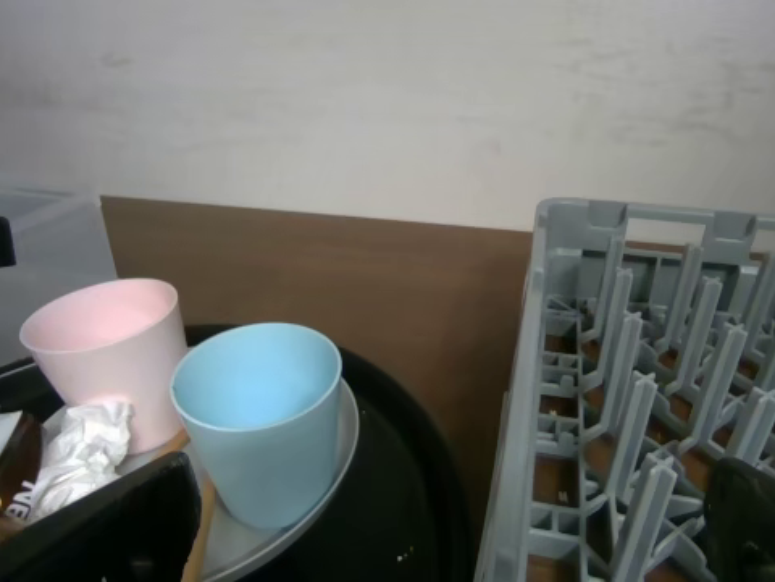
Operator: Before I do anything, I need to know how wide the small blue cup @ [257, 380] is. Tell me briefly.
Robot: The breadth of the small blue cup @ [257, 380] is about 6.7cm.
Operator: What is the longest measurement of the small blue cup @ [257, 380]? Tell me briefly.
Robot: At full length, the small blue cup @ [257, 380] measures close to 9.5cm.
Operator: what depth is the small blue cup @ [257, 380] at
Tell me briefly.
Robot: The camera sees the small blue cup @ [257, 380] at a depth of 27.8cm.
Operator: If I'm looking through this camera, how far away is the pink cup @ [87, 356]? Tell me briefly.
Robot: Measured from the camera, the pink cup @ [87, 356] is 25.8cm away.
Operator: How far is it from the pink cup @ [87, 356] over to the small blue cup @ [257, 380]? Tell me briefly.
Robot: Going straight from the pink cup @ [87, 356] to the small blue cup @ [257, 380] covers 8.2cm.
